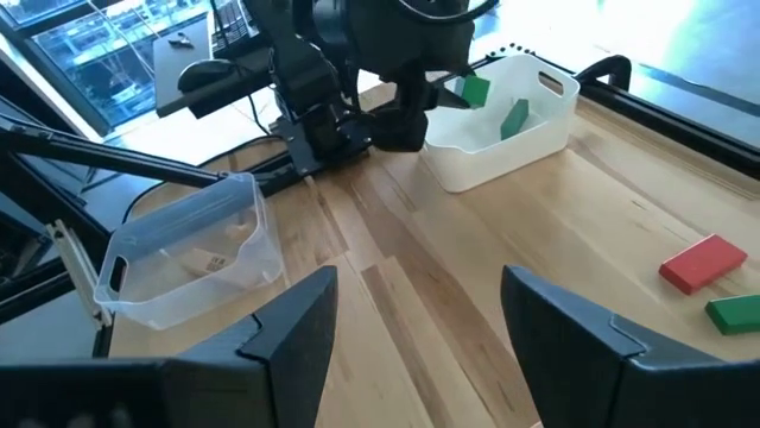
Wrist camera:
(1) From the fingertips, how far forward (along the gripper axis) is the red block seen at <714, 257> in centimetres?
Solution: It's 21 cm.
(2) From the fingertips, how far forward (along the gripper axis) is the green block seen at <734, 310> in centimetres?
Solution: It's 16 cm.
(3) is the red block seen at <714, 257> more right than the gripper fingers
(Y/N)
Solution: Y
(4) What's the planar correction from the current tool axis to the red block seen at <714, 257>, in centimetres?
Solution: Go 28 cm right and 10 cm down.
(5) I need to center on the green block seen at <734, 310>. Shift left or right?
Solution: It's right for the green block seen at <734, 310>.
